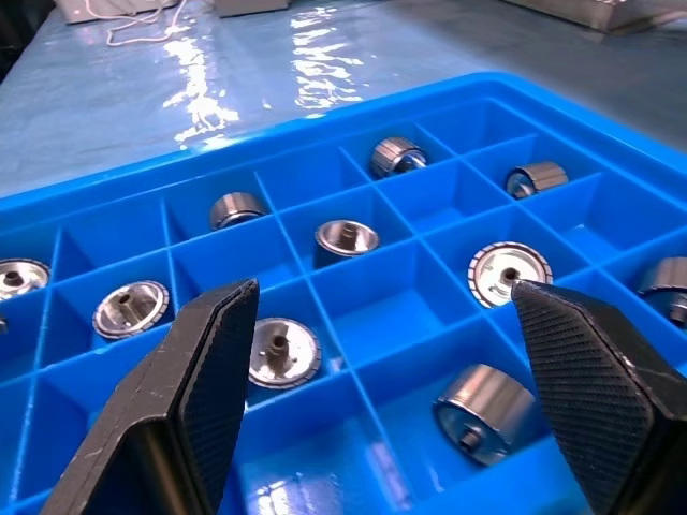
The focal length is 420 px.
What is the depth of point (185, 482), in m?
0.062
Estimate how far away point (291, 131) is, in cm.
24.5
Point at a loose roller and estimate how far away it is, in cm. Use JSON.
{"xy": [483, 411], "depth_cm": 14.0}
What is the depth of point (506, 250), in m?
0.191
